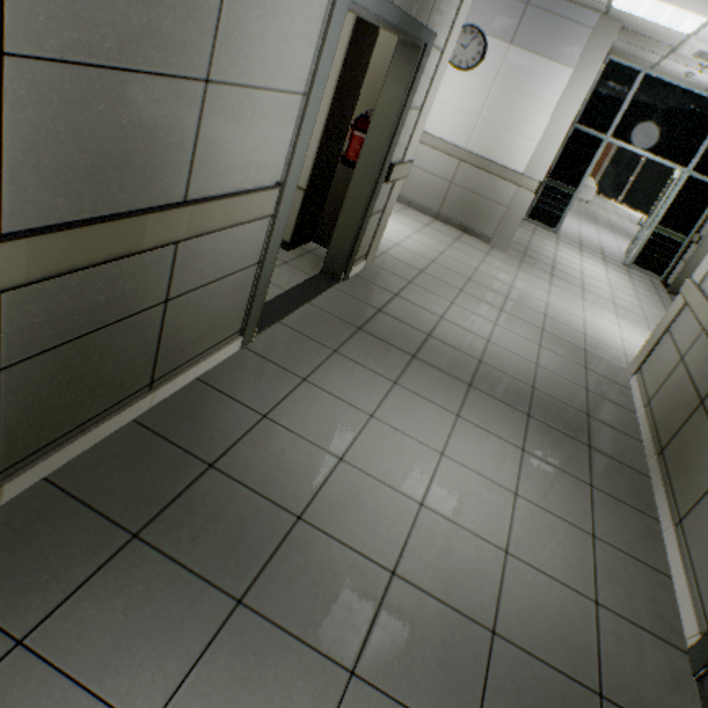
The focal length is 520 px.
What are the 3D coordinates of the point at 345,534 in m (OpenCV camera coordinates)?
(-0.04, 0.85, 2.51)

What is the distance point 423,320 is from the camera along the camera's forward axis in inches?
191

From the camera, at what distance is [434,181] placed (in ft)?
26.5

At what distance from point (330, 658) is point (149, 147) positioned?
1.99 m

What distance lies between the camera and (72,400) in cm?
220

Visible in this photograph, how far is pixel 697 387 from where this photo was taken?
3.85m

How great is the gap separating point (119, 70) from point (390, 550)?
221 centimetres

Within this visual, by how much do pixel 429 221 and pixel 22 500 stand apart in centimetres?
696

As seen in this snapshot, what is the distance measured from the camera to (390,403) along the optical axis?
353 cm

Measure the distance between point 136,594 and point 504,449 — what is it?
94.7 inches

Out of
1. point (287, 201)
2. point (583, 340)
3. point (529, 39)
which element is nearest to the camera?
point (287, 201)

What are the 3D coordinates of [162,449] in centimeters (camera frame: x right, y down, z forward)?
(-92, 46, 258)

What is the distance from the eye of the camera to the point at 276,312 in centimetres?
400

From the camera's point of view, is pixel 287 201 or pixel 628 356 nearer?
pixel 287 201

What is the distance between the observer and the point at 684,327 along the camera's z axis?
183 inches

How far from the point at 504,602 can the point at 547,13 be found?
289 inches

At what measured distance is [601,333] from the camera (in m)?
6.28

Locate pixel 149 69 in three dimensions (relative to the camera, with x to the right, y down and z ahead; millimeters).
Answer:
(-665, -933, 1707)

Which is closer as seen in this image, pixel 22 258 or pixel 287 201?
pixel 22 258

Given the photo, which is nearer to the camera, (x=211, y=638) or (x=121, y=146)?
(x=121, y=146)

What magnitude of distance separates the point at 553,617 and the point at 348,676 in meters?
1.11

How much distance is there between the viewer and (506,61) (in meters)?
7.08

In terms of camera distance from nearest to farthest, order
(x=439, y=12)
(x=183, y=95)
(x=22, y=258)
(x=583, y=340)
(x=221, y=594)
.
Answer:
1. (x=22, y=258)
2. (x=183, y=95)
3. (x=221, y=594)
4. (x=439, y=12)
5. (x=583, y=340)
